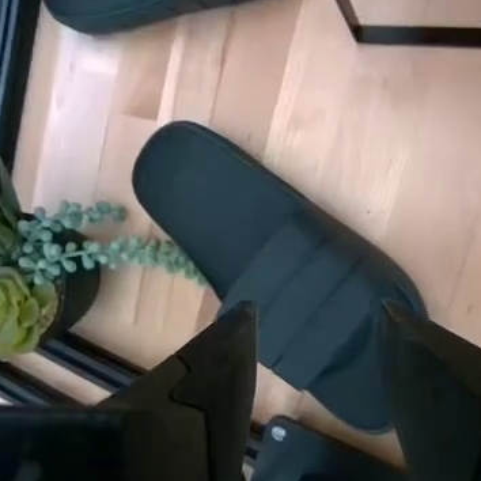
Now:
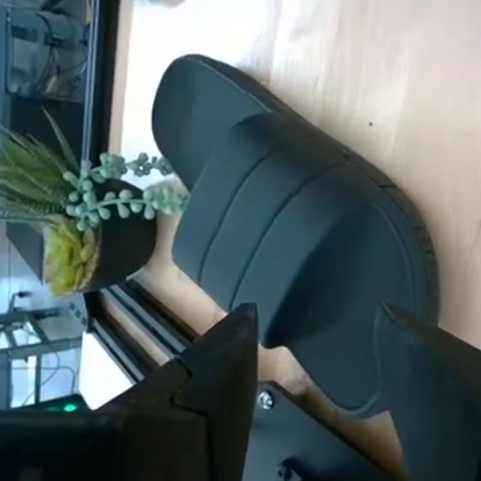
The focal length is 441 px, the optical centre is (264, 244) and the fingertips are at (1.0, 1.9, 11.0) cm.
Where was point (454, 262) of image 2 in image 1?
[435, 317]
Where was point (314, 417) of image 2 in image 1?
[336, 441]
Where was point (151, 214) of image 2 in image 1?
[116, 264]
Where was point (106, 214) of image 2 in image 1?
[72, 266]
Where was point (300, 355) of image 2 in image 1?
[317, 392]
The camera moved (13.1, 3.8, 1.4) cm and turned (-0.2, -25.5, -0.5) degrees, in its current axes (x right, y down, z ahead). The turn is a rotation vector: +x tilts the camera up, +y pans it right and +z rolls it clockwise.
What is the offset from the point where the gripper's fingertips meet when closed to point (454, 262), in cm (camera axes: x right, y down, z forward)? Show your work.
Match in image 1: (435, 317)
Lens distortion: small
With the camera's turn undone = (435, 317) rotated by (0.2, 25.5, 0.5) degrees = (731, 344)
Shift in x = 731 − 454 = 277 px
Pixels from centre = 731 − 264 = 467 px
Depth = (focal length × move right − pixels from centre × move ahead) / shift = (441 × 13.1 − 467 × 1.4) / 277 = (5777.1 − 653.8) / 277 = 5123.3 / 277 = 18.5 cm
Right of the camera = (x − centre x) × depth / focal length = (454 − 264) × 18.5 / 441 = 8.0 cm
Down from the camera = (y − centre y) × depth / focal length = (262 − 244) × 18.5 / 441 = 0.8 cm
Offset = (right, down, depth) − fingertips = (8.0, 0.8, 18.5) − (1.0, 1.9, 11.0) = (7.0, -1.1, 7.5) cm
Between the fingers? no
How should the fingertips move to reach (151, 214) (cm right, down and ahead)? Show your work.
Match in image 1: (116, 264)
Lens distortion: small
With the camera's turn undone = (116, 264) rotated by (0.2, 25.5, 0.5) degrees = (318, 261)
Shift in x = 318 − 151 = 167 px
Pixels from centre = 318 − 264 = 54 px
Depth = (focal length × move right − pixels from centre × move ahead) / shift = (441 × 13.1 − 54 × 1.4) / 167 = (5777.1 − 75.6) / 167 = 5701.5 / 167 = 34.1 cm
Right of the camera = (x − centre x) × depth / focal length = (151 − 264) × 34.1 / 441 = -8.7 cm
Down from the camera = (y − centre y) × depth / focal length = (214 − 244) × 34.1 / 441 = -2.3 cm
Offset = (right, down, depth) − fingertips = (-8.7, -2.3, 34.1) − (1.0, 1.9, 11.0) = (-9.7, -4.2, 23.1) cm
Between the fingers? no
